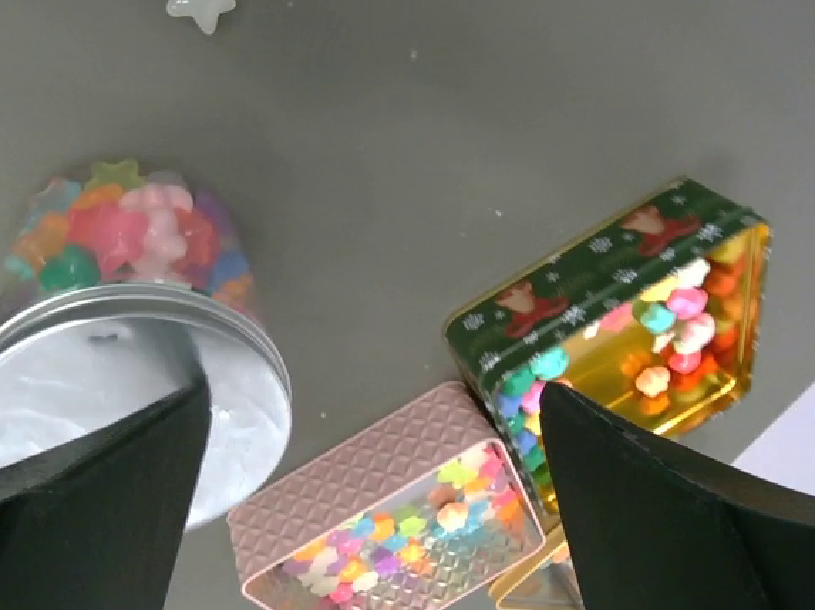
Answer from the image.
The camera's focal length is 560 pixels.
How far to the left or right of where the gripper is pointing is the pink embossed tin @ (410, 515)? 2 centimetres to the right
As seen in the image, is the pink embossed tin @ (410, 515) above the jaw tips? no
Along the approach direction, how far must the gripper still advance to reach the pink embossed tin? 7 centimetres
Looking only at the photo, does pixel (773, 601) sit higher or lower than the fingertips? lower
